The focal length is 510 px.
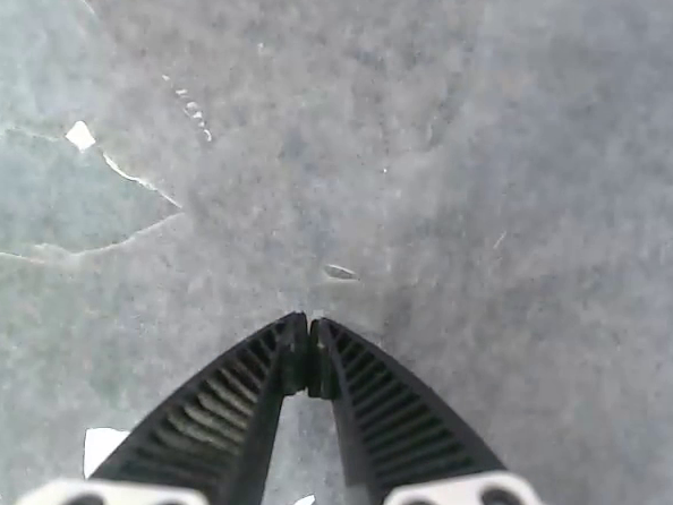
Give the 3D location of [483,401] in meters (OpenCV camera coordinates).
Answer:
(0.038, 0.038, 0.134)

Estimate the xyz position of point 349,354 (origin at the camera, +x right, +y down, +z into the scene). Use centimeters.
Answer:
(0.3, 2.3, 11.4)

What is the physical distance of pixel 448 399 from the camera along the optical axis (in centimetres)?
13.5

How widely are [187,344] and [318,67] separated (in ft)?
0.28

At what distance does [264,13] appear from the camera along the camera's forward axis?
144 mm

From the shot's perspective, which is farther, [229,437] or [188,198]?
[188,198]

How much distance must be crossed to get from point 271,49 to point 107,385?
10.3cm

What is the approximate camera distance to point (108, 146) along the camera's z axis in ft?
0.47

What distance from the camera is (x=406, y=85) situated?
5.52 inches

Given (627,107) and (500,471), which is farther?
(627,107)

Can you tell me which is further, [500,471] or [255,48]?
[255,48]

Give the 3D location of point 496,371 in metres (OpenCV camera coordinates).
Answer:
(0.041, 0.031, 0.134)

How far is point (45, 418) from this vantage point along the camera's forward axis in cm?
14.1

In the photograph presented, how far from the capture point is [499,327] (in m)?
0.14

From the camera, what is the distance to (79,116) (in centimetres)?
14.4

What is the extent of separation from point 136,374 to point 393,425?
0.260 ft

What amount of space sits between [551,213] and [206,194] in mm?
92

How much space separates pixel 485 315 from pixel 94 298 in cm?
10.5

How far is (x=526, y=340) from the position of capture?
0.440 feet

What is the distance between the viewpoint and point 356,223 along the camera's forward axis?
0.14 meters

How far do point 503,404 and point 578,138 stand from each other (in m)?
0.07
